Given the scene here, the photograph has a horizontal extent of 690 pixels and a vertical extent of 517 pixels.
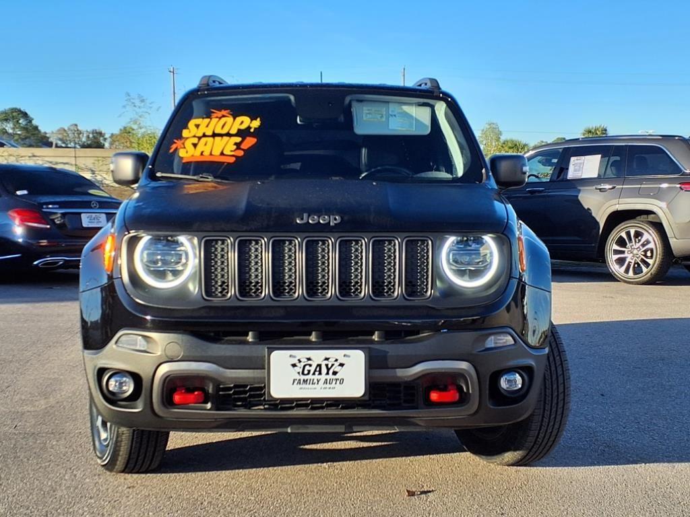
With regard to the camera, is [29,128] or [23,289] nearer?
[23,289]

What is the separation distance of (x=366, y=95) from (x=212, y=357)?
2028 millimetres

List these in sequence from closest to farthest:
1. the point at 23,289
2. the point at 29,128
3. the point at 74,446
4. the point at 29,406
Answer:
the point at 74,446 < the point at 29,406 < the point at 23,289 < the point at 29,128

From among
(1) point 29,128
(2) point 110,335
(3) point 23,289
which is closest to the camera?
(2) point 110,335

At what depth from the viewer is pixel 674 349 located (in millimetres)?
5387

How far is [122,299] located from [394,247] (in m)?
1.04

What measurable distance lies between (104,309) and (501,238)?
154 centimetres

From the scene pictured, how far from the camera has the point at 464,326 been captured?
251 centimetres

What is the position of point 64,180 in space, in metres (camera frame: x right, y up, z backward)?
(-3.61, 1.01, -8.71)

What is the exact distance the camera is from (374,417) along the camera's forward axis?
252 centimetres

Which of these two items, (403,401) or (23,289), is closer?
(403,401)

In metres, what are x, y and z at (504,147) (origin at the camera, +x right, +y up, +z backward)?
(9.66, 6.76, -41.09)

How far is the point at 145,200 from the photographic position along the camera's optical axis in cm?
285

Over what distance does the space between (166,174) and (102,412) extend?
1316mm

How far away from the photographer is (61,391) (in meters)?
4.25

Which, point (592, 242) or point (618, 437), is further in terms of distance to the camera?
point (592, 242)

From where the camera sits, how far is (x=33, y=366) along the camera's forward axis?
481 centimetres

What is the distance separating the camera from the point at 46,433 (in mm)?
3510

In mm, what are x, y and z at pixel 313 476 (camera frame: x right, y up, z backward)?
(-139, -969, -3012)

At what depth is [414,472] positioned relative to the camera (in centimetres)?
306

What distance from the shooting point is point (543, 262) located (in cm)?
286

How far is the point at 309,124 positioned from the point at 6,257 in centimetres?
587

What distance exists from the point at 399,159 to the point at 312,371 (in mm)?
1561
